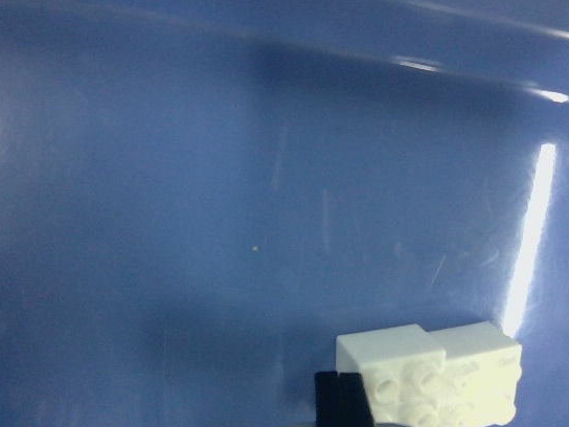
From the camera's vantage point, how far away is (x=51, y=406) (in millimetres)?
145

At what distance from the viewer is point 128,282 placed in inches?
5.58

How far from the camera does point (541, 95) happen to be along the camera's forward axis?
165mm

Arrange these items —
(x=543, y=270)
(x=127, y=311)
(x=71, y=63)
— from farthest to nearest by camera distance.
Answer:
1. (x=543, y=270)
2. (x=127, y=311)
3. (x=71, y=63)

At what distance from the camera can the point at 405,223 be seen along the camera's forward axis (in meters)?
0.163

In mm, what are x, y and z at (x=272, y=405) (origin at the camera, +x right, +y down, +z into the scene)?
(-4, 67, 168)

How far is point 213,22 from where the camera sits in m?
0.128

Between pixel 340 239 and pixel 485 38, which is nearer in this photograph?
pixel 485 38

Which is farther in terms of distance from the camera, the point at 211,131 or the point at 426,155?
the point at 426,155

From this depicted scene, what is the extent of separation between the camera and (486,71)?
155 millimetres

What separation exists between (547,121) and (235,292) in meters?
0.123

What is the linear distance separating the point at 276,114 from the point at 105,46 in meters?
0.048

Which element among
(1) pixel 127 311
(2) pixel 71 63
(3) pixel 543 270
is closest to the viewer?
(2) pixel 71 63

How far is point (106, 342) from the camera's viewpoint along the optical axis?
14.5 centimetres

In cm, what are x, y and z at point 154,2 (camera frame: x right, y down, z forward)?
(-3.2, -5.2, 12.2)

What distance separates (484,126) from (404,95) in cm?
3.3

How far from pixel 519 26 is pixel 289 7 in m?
0.064

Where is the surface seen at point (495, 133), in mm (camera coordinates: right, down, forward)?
(72, -27, 164)

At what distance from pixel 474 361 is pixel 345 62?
106mm

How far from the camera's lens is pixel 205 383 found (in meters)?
0.158

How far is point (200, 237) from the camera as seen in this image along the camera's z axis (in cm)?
14.4

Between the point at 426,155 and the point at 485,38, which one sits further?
the point at 426,155
